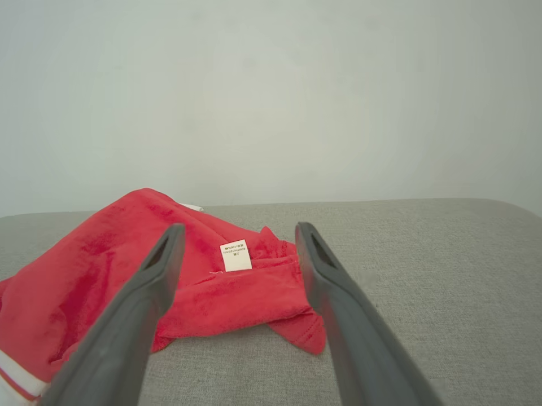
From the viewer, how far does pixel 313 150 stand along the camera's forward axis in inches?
25.45

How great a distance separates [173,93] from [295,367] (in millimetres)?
601

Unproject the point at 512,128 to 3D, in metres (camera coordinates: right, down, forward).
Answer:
(0.504, -0.155, 0.610)

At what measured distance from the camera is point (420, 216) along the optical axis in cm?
42.2

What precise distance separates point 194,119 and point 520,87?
26.53 inches

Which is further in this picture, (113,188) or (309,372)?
(113,188)

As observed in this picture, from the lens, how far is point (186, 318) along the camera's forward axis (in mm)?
214

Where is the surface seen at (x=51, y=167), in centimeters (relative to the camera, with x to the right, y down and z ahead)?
(-58.6, -9.8, 69.5)

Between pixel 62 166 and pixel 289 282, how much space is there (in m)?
0.74

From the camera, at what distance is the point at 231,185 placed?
0.69 m

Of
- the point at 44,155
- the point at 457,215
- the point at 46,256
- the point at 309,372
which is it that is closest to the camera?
the point at 309,372

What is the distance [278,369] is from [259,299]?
0.181 feet

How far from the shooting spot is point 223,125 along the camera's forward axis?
0.64 metres

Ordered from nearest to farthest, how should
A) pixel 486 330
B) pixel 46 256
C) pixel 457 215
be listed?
pixel 486 330 → pixel 46 256 → pixel 457 215

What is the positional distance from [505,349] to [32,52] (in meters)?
0.94

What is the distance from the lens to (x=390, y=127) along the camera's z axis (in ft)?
2.04

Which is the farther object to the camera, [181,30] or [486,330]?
[181,30]

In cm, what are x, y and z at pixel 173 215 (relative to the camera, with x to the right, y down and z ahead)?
(-13.3, 1.7, 36.6)

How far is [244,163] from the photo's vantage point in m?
0.67

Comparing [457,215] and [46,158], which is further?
[46,158]

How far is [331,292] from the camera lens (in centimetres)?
8.0

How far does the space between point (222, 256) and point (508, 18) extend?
0.68 m

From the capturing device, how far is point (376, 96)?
601 mm
